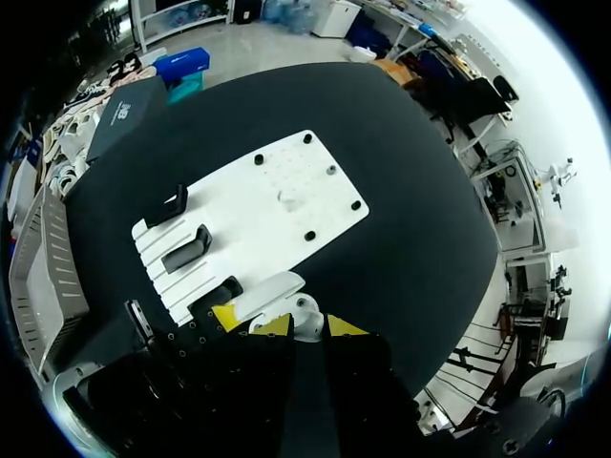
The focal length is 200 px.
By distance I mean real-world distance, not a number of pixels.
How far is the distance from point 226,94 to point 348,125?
22.6 centimetres

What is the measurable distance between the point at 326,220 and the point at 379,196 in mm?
107

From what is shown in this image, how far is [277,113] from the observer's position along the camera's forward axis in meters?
0.279

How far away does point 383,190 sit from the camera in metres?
0.303

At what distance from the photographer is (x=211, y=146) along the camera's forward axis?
243mm

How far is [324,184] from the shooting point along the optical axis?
268mm

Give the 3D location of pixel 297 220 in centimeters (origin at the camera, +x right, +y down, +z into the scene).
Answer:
(-1.5, -2.3, 24.9)

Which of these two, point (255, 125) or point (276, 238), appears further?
point (255, 125)

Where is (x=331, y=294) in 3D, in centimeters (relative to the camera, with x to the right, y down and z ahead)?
(2.8, 7.1, 25.3)

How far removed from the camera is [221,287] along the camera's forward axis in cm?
19.0

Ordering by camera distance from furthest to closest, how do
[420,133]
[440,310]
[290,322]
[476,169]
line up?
[476,169] → [420,133] → [440,310] → [290,322]

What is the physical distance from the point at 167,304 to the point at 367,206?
304 mm

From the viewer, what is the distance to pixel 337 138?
0.978ft

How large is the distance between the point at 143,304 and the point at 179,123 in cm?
27.7

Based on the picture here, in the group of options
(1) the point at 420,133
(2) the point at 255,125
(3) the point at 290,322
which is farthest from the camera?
(1) the point at 420,133

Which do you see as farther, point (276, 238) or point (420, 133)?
point (420, 133)

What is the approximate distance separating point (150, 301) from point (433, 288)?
441 millimetres

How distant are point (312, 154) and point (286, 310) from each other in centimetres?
22.5

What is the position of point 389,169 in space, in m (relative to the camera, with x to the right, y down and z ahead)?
(0.140, -0.123, 0.316)

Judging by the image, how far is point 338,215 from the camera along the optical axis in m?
0.265

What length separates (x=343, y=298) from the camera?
25.6 cm

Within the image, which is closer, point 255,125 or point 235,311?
point 235,311

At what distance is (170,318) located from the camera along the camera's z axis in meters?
0.192
